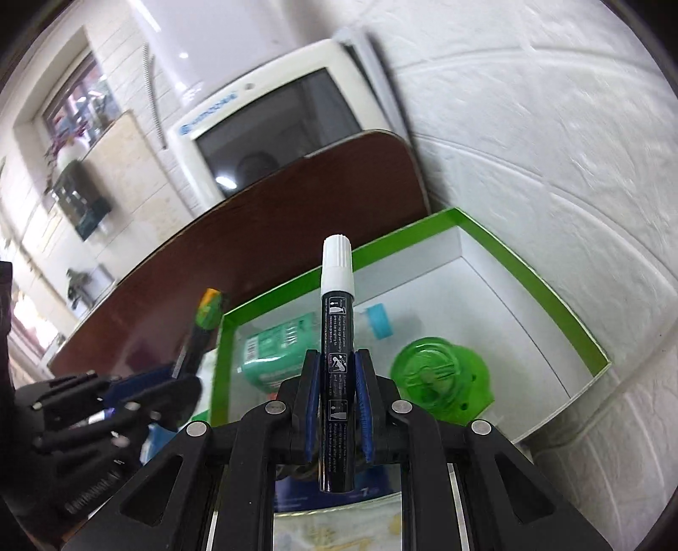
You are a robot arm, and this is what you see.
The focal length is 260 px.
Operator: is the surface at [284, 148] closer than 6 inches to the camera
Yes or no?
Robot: No
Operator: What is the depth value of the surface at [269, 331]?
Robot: Approximately 9 inches
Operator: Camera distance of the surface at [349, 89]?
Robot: Approximately 8 inches
